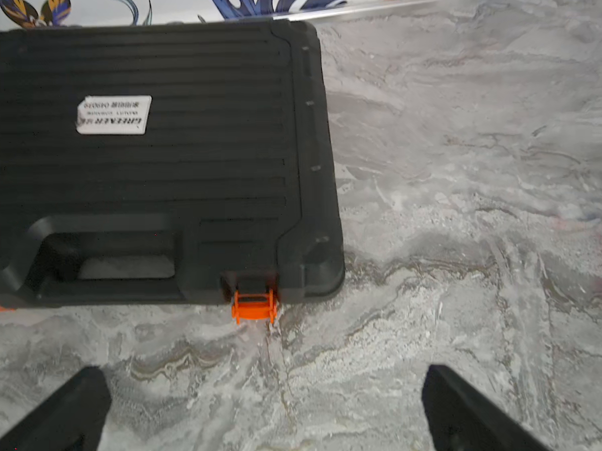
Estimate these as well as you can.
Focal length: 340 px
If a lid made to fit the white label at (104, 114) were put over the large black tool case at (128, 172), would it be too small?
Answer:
yes
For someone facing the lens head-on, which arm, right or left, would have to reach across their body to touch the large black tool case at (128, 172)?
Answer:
left
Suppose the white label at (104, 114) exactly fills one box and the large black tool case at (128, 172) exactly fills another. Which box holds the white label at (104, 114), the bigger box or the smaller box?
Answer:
the smaller box
